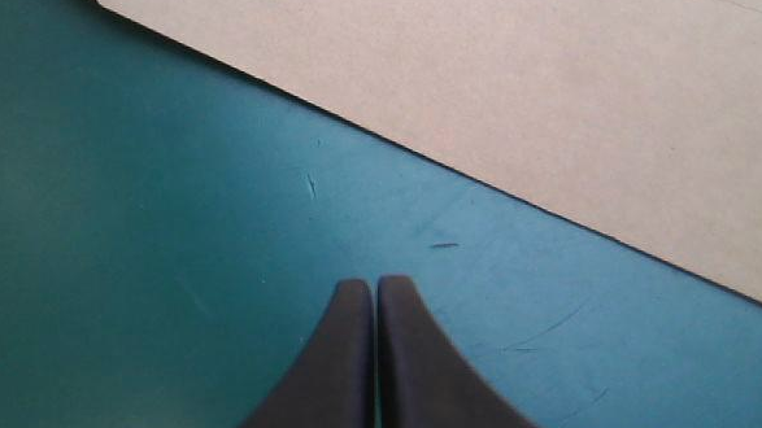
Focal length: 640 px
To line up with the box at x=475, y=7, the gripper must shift right.
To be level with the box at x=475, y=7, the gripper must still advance 153 mm.
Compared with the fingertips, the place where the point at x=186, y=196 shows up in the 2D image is higher.
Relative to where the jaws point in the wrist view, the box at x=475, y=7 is 38 mm up.
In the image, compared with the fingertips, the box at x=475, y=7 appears higher.
